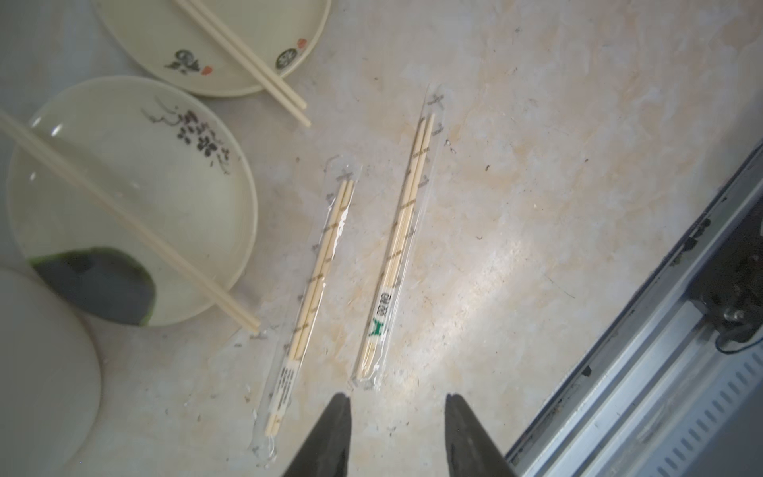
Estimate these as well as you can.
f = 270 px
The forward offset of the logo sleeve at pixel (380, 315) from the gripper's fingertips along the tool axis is 10.4 centimetres.
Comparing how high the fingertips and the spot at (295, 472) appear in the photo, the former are higher.
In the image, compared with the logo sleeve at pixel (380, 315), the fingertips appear lower.
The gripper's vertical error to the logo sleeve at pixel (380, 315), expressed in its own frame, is 4.8 centimetres down.
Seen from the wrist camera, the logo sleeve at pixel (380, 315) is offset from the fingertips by 0.8 centimetres left.
